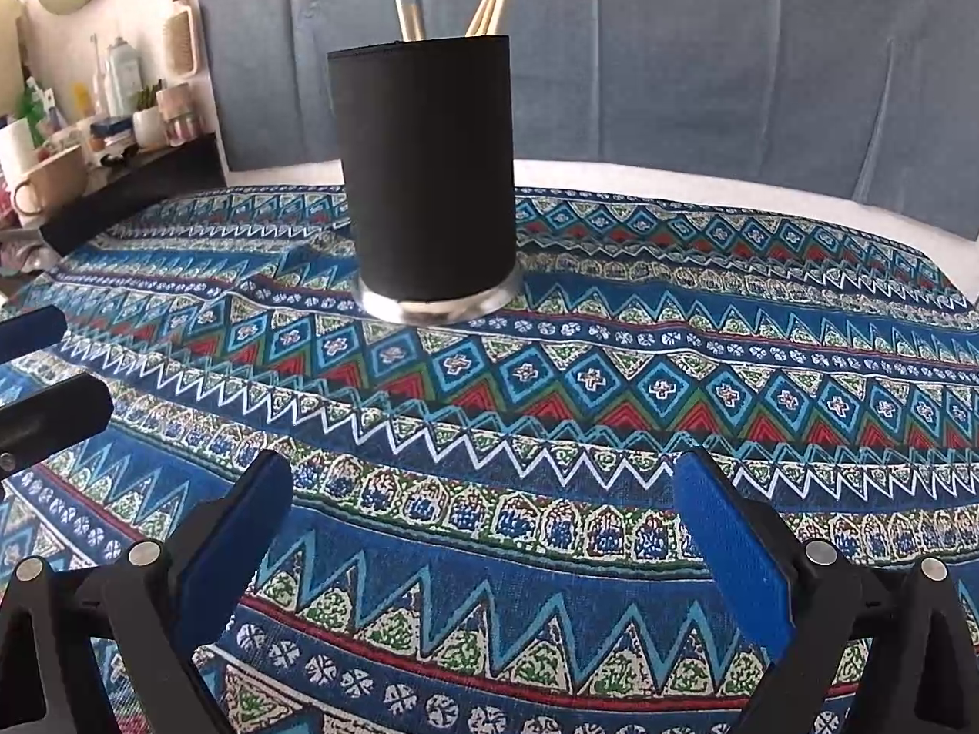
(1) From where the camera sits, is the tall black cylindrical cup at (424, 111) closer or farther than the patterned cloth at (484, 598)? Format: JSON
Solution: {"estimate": "farther"}
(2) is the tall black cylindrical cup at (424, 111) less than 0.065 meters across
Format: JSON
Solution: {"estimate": false}
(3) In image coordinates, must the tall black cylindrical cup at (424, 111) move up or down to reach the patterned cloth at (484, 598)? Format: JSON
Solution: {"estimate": "down"}
